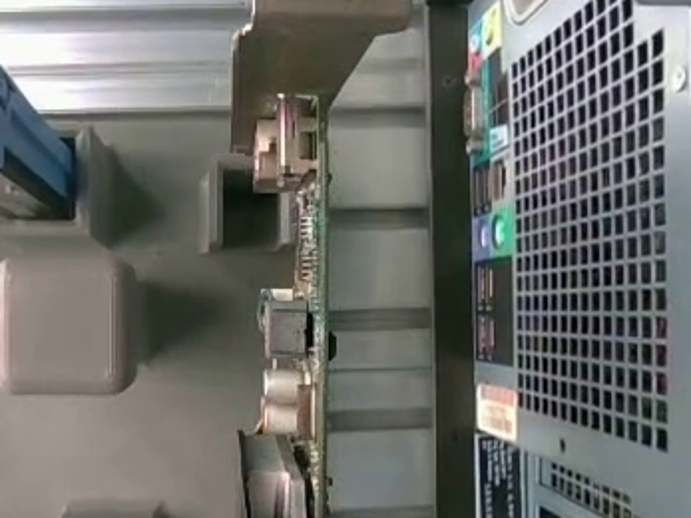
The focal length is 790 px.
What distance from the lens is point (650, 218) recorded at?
189 mm

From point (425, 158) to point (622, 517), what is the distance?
16.6cm

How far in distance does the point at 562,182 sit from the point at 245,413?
0.145 m

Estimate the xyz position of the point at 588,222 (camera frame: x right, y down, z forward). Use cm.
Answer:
(6.3, -0.9, 21.8)

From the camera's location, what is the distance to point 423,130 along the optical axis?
32.4cm

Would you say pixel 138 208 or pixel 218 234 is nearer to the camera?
pixel 218 234

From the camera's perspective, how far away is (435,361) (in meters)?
0.302

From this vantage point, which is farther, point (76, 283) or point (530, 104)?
point (530, 104)

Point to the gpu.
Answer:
(287,349)

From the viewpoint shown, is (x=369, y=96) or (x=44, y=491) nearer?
(x=44, y=491)

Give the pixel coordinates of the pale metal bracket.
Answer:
(311, 30)

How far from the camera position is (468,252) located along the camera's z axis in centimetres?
30.6

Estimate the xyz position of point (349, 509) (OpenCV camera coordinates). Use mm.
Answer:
(2, 100, 308)

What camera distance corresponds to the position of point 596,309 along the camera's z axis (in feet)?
0.709

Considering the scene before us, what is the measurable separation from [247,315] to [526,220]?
0.360 ft

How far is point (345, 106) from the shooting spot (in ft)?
1.051

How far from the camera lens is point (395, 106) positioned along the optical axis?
0.323 metres

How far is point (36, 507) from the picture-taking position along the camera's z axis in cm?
28.3
